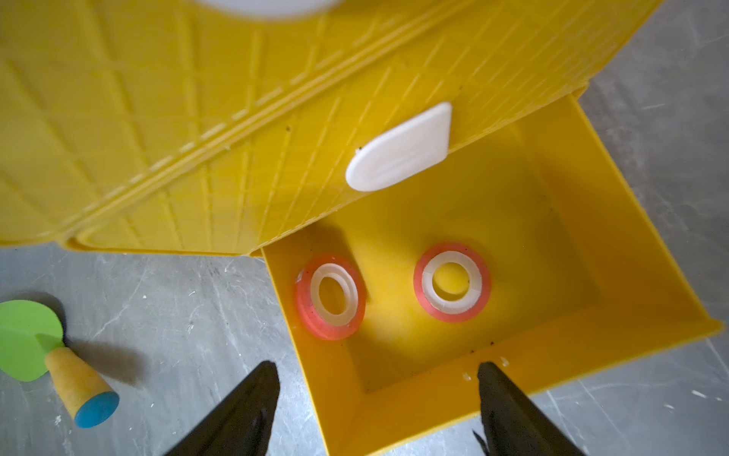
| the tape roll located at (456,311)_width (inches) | 2.0 |
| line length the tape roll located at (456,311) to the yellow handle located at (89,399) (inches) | 11.5 |
